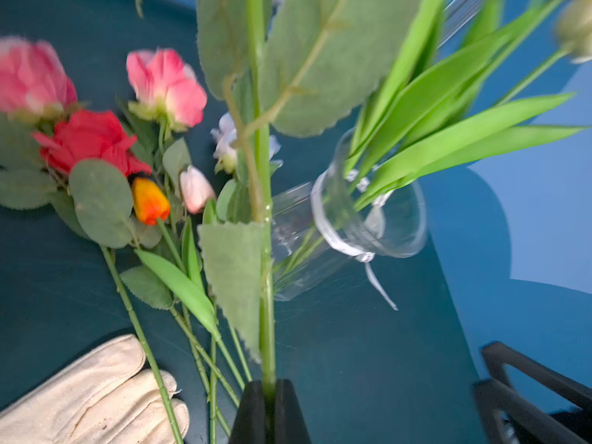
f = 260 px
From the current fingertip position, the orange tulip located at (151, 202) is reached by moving 11.2 centimetres left, 0.5 centimetres up and 16.0 centimetres forward.
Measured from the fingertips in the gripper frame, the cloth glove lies 14.0 centimetres left, 11.8 centimetres down and 6.3 centimetres forward.
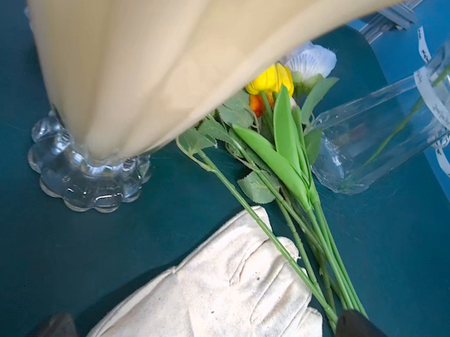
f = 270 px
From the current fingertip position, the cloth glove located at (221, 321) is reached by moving 1.1 centimetres right, 11.6 centimetres down and 7.4 centimetres forward.
